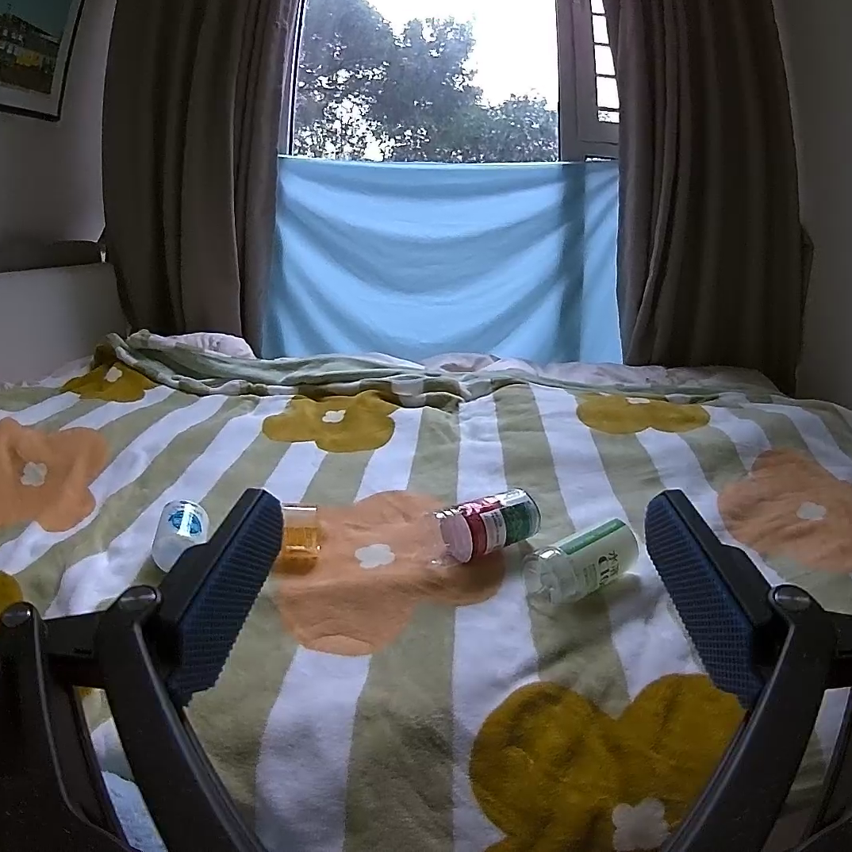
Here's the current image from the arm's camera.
Question: checking depth order, the red-and-green cup located at 490,526 or the blue label located at 180,533 nearer the camera?
Answer: blue label

Question: Judging from the image, how far is the red-and-green cup located at 490,526 from the blue label located at 180,533, in mm? No need to be exact. Leave out the unit.
Answer: 300

Question: How big is the red-and-green cup located at 490,526 along its longest side, in mm? No need to be exact. Leave out the unit.
Answer: 104

